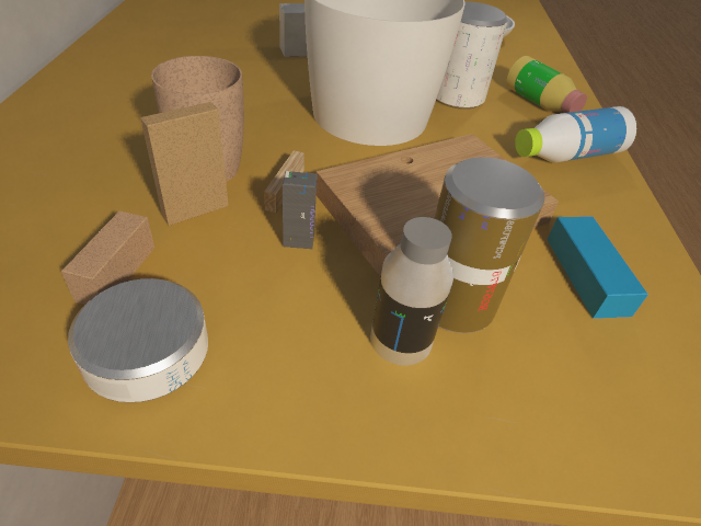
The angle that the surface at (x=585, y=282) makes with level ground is 90 degrees.
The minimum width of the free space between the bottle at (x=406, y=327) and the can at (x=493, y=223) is 0.004 m.
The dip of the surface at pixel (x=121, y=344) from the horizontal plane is 0 degrees.
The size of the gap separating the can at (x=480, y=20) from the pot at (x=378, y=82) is 0.018 m.
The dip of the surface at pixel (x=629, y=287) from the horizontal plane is 0 degrees.
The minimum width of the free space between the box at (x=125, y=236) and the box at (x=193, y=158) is 0.029 m.
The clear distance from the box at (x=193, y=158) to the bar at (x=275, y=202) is 0.035 m.
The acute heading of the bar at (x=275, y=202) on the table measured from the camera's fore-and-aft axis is 12 degrees.
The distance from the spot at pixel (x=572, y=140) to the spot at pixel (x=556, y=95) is 0.129 m.
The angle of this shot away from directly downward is 46 degrees.
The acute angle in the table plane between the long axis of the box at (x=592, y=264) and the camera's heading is 12 degrees.
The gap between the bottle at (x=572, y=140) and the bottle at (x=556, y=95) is 0.038 m.
